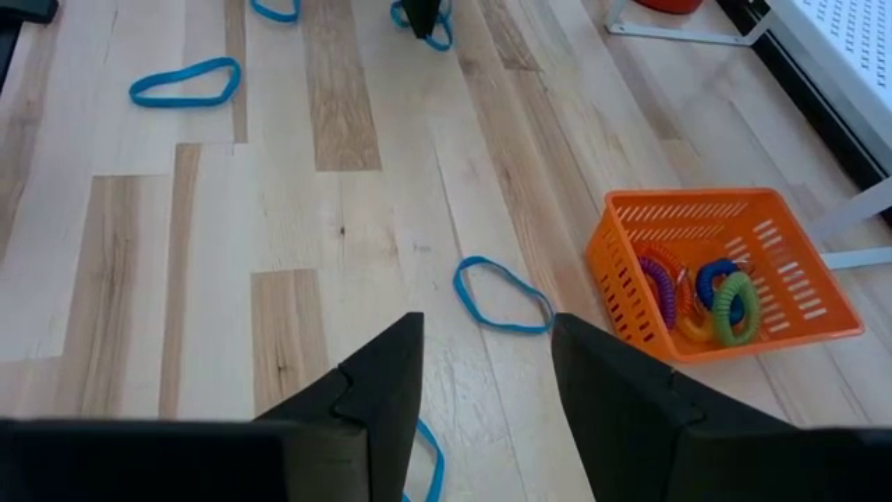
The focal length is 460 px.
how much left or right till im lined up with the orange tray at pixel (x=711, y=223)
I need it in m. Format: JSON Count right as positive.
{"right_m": 0.189}
